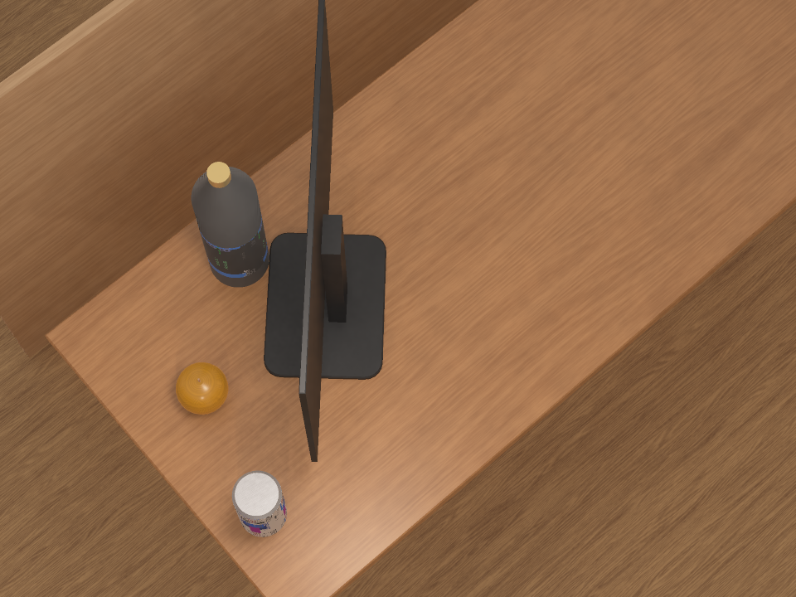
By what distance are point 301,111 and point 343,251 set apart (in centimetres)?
101.0

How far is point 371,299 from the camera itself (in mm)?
2402

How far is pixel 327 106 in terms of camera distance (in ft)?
7.26

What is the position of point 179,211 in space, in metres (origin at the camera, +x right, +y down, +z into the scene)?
(-0.414, -0.164, 3.151)

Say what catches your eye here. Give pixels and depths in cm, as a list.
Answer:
- monitor [327,274]: 220.7 cm
- can [259,503]: 218.6 cm

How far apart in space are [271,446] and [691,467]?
41.96 inches

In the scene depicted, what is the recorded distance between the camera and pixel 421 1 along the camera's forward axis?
319.5 centimetres

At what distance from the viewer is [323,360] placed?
93.32 inches

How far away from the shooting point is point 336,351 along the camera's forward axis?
7.792ft

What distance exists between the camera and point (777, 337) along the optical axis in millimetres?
3198

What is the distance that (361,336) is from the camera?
7.817 feet

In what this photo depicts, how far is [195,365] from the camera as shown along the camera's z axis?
231.8 cm

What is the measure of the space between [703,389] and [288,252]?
42.20 inches

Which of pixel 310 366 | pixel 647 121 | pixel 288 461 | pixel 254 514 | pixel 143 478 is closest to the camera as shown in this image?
pixel 310 366

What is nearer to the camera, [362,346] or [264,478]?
[264,478]

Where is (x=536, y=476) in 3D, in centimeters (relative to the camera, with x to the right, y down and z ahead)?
(25.8, 33.2, 310.4)

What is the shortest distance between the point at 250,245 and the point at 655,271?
0.60 meters
